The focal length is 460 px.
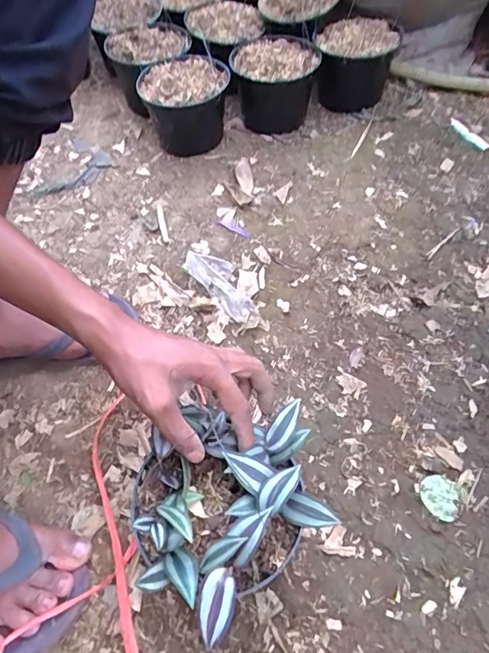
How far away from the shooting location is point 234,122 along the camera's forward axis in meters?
0.841

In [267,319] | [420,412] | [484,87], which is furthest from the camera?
[484,87]

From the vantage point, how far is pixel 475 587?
0.447 metres

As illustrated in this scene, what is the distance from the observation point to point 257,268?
0.666 meters

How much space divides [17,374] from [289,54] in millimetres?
631

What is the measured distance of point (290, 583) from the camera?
0.454 meters

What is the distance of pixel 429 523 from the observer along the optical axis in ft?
1.575

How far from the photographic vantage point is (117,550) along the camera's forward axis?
459 mm

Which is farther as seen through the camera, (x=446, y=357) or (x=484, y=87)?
(x=484, y=87)

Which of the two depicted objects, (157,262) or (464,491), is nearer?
(464,491)

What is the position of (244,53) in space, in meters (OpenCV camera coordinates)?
(0.000, -0.446, 0.767)

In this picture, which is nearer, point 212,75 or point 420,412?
point 420,412

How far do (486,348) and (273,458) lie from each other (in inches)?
13.24

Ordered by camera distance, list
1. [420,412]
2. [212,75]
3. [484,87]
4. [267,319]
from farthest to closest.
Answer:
[484,87] → [212,75] → [267,319] → [420,412]

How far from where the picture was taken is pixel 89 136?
0.843m

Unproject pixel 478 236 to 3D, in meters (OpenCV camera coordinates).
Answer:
(0.338, -0.130, 0.678)

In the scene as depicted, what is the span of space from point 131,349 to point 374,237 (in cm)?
44.4

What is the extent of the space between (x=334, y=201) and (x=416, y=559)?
1.655ft

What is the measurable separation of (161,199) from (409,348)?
44.6cm

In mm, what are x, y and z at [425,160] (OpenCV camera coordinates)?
(292, -269, 760)

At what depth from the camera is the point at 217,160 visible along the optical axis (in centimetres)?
78.7

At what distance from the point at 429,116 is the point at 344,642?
2.608 feet

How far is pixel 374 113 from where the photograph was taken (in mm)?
826
